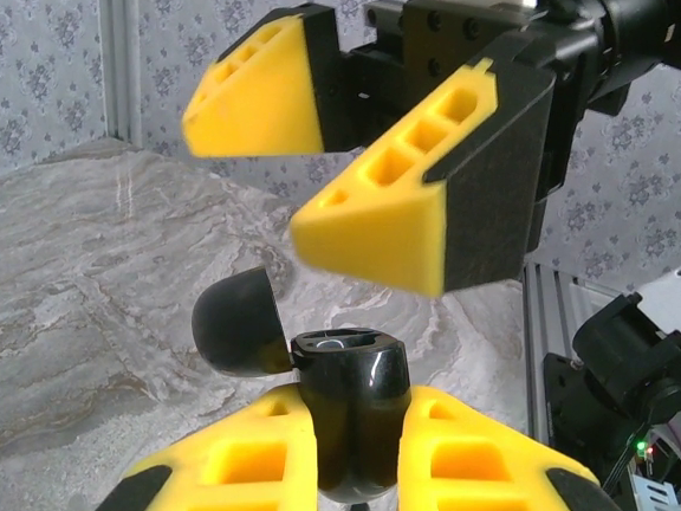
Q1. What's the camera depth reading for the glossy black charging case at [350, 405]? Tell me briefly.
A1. Approximately 80 mm.

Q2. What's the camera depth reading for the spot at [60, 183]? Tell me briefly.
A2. Approximately 613 mm.

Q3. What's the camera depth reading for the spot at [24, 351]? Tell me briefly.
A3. Approximately 400 mm.

